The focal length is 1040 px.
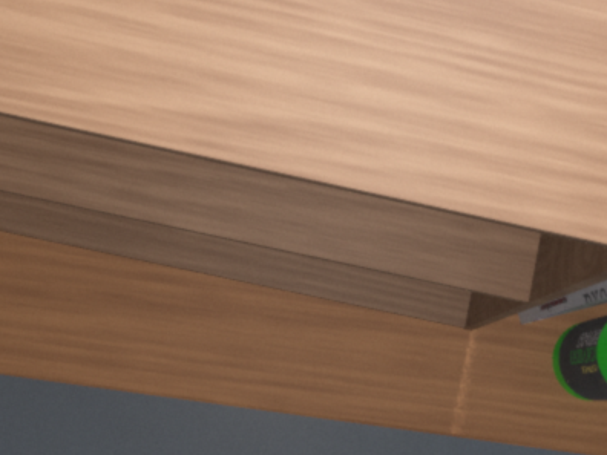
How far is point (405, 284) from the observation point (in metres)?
0.683

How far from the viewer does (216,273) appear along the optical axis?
67.9 cm

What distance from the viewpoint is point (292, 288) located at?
2.228 ft

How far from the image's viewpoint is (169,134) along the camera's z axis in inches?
13.95

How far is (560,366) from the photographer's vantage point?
66.6 cm

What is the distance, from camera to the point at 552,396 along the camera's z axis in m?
0.679

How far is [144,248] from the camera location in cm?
68.0
